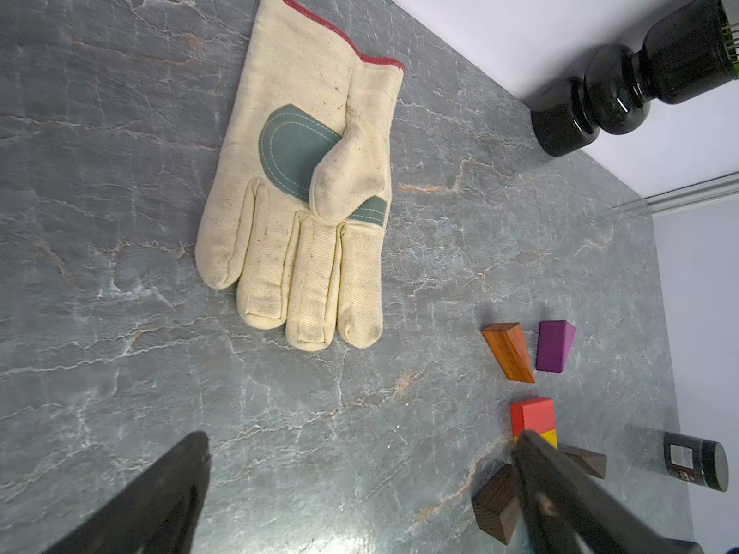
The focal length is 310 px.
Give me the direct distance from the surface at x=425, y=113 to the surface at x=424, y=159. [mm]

51 mm

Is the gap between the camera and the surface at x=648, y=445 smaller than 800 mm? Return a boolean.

true

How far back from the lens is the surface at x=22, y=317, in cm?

14.5 cm

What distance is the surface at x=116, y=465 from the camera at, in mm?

158 mm

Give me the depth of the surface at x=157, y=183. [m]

0.185 m

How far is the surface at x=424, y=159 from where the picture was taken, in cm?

32.0 cm

